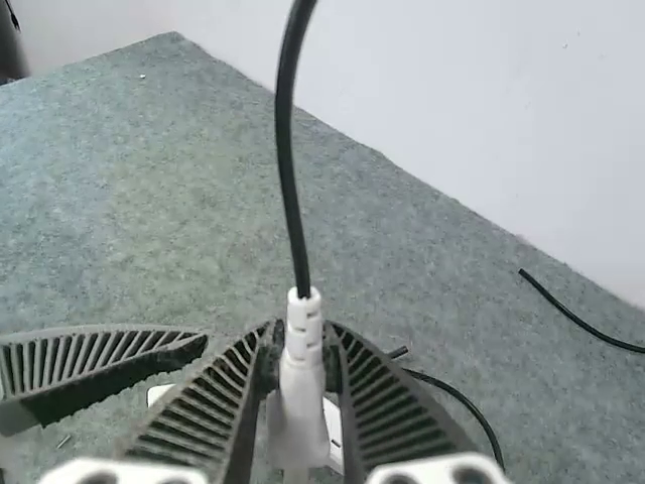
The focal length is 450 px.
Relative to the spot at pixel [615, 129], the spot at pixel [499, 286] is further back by 0.065 m.
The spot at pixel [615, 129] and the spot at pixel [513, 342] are 0.187 m apart.
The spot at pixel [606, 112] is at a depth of 0.352 m.
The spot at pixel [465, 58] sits 0.403 m from the camera.
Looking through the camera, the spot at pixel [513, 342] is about 0.385 m away.
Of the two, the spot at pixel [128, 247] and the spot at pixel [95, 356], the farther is the spot at pixel [128, 247].
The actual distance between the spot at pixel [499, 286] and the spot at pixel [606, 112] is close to 0.167 m.
